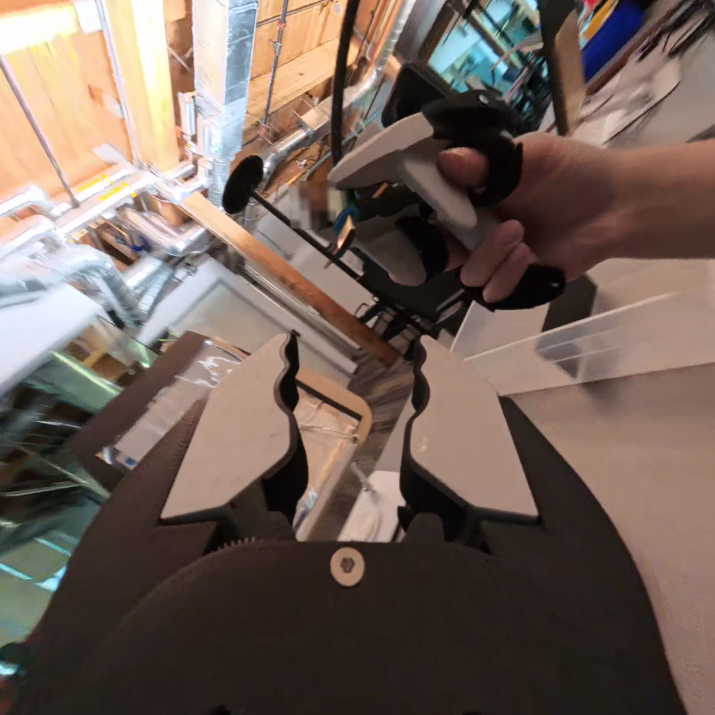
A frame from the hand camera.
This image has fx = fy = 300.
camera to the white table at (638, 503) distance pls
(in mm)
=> 254 millimeters
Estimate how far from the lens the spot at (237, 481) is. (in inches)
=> 2.6 inches
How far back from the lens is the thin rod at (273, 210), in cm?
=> 199.3 centimeters
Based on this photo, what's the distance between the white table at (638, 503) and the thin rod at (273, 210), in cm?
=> 220.7 centimeters
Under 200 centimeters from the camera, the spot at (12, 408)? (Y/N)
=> N
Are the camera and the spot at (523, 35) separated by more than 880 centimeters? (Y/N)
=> N
